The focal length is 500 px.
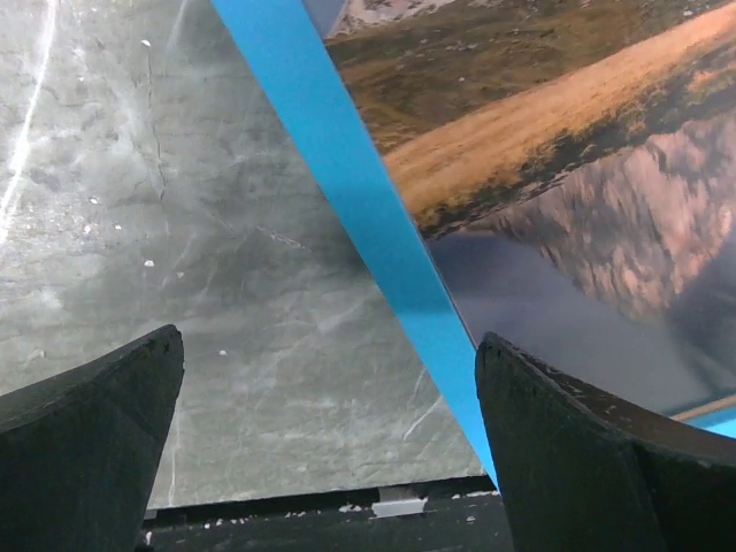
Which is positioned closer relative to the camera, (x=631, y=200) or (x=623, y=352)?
(x=631, y=200)

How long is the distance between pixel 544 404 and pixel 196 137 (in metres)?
0.124

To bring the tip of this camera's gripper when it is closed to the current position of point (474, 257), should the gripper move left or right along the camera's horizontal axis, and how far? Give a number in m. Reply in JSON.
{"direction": "right", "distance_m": 0.052}

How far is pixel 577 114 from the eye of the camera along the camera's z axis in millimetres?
178

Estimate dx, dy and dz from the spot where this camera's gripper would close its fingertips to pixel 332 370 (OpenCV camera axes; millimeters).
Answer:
(-3, 21, 57)

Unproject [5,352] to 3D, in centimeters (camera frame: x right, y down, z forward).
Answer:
(-12.4, 2.6, 16.3)

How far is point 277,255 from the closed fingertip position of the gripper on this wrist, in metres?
0.043

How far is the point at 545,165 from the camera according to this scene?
18.4 cm

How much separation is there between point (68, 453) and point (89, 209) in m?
0.092

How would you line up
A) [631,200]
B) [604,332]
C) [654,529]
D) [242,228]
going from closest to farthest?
[654,529] → [242,228] → [631,200] → [604,332]

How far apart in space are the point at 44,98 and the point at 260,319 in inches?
3.84

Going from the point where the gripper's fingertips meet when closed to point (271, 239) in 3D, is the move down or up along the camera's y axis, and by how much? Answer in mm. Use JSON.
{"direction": "up", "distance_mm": 31}

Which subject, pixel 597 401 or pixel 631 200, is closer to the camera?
pixel 597 401

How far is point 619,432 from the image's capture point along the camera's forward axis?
0.076 m

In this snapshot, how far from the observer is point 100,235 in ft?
0.513

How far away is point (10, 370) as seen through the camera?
16.7cm

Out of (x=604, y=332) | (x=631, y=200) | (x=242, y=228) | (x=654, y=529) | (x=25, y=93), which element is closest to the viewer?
(x=654, y=529)

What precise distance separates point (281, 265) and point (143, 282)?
0.048 metres

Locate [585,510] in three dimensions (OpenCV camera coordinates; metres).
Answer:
(0.035, 0.038, 0.081)

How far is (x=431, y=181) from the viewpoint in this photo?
175mm

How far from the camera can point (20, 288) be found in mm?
156

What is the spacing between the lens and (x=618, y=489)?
0.072m

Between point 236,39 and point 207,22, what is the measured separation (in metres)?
0.016

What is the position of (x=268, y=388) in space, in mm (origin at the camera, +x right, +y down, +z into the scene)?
(-41, 46, 201)

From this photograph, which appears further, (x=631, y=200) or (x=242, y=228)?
(x=631, y=200)

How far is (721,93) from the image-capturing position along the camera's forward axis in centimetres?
18.7

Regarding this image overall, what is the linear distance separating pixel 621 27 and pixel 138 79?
6.14 inches
